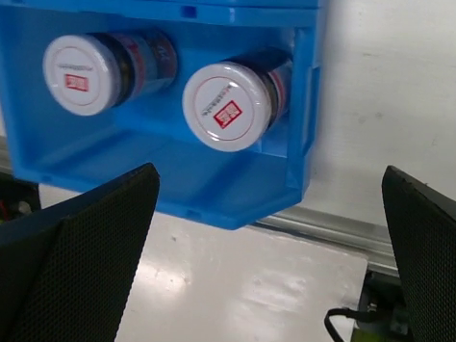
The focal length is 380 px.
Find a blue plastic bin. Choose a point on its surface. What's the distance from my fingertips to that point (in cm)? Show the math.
Where the fingertips would meet: at (269, 173), depth ≈ 14.9 cm
Blue plastic bin: at (225, 190), depth ≈ 29.9 cm
Forward = object depth − fingertip depth = 29.9 − 14.9 = 15.0 cm
Right of the fingertips ≈ -4.1 cm
Down from the fingertips ≈ 3.0 cm
Distance = √(forward² + right² + down²) = √(15.0² + (-4.1)² + 3.0²) = 15.8 cm
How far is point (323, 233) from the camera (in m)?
0.377
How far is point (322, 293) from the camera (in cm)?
39.2
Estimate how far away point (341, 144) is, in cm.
34.1
